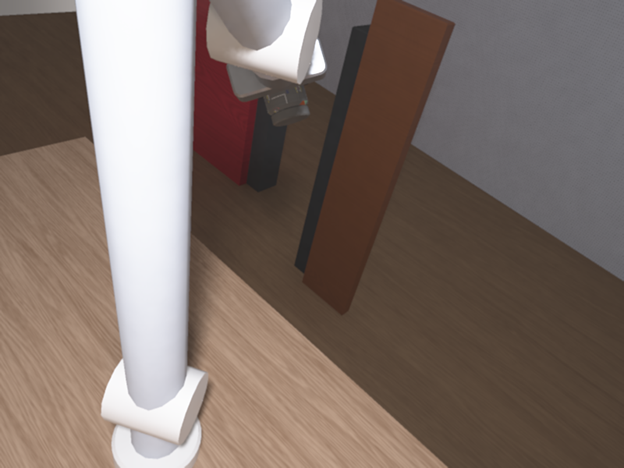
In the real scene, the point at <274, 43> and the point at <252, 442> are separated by 51.3 cm, point to point.
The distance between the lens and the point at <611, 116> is 245.3 cm.
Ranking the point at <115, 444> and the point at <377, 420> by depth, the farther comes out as the point at <377, 420>.
